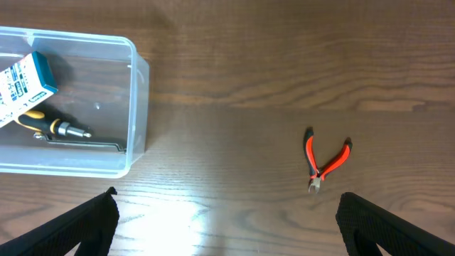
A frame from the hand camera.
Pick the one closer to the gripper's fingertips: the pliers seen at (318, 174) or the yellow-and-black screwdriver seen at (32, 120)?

pliers

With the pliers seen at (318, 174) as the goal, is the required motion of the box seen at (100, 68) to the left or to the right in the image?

right

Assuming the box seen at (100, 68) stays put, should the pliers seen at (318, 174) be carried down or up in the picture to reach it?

up

